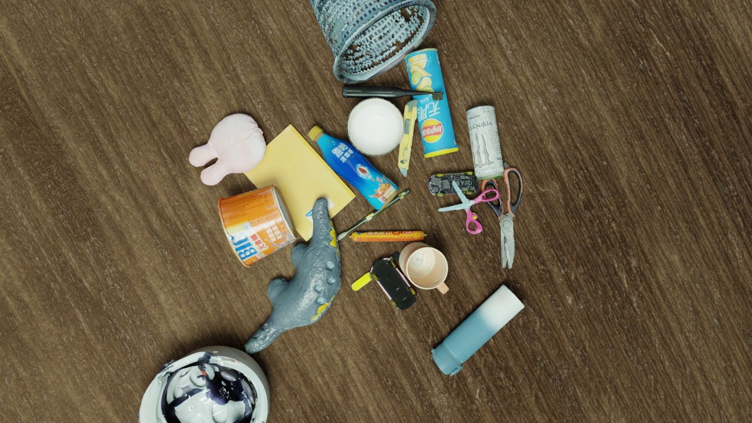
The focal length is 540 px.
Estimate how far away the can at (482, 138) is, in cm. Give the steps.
Opposite edges: (480, 105), (490, 178)
True span across the line of sight ≈ 15.1 cm
Apparent span = sqrt((490 - 480)^2 + (178 - 105)^2) = 74 px
Distance from the camera = focal length * true span / apparent span = 540 * 15.1 / 74 = 110.2 cm
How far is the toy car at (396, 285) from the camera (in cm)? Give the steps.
Opposite edges: (381, 258), (404, 310)
True span across the line of sight ≈ 11.9 cm
Apparent span = sqrt((404 - 381)^2 + (310 - 258)^2) = 57 px
Distance from the camera = focal length * true span / apparent span = 540 * 11.9 / 57 = 112.7 cm
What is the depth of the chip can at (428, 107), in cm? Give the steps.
Opposite edges: (418, 50), (440, 155)
True span across the line of sight ≈ 22.0 cm
Apparent span = sqrt((440 - 418)^2 + (155 - 50)^2) = 107 px
Distance from the camera = focal length * true span / apparent span = 540 * 22.0 / 107 = 111.0 cm
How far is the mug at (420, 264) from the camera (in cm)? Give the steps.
Opposite edges: (422, 242), (423, 289)
True span across the line of sight ≈ 9.5 cm
Apparent span = sqrt((423 - 422)^2 + (289 - 242)^2) = 47 px
Distance from the camera = focal length * true span / apparent span = 540 * 9.5 / 47 = 109.1 cm
